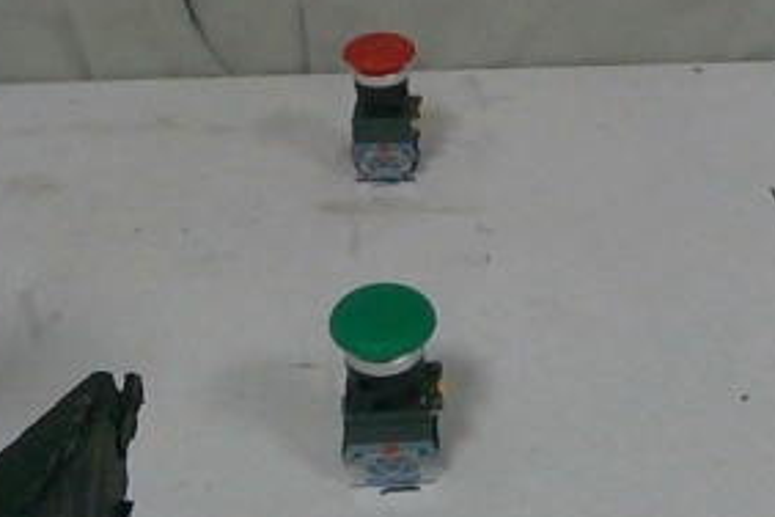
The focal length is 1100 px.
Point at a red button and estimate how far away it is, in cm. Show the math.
Location: (383, 50)
Opposite edges: (344, 55), (413, 55)
Apparent size = 413 - 344 = 69 px
Physical size ~ 3.6 cm
Depth = focal length * physical size / apparent size = 1100 * 3.6 / 69 = 57.4 cm
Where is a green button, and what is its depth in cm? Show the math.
Location: (383, 323)
Opposite edges: (331, 323), (435, 323)
Apparent size = 435 - 331 = 104 px
Physical size ~ 3.8 cm
Depth = focal length * physical size / apparent size = 1100 * 3.8 / 104 = 40.2 cm
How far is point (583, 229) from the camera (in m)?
0.571
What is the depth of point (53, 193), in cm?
61.2
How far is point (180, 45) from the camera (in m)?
0.702
